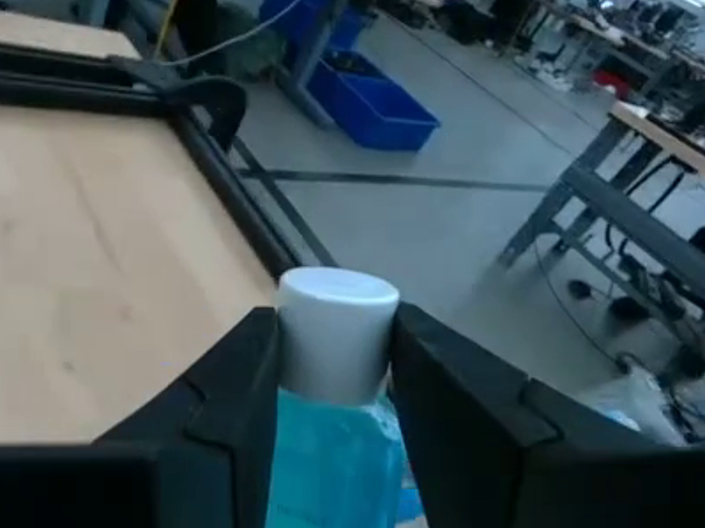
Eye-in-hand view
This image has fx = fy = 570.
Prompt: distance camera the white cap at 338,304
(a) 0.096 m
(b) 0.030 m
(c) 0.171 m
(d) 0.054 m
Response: a

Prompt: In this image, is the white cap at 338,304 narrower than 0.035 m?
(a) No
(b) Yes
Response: b

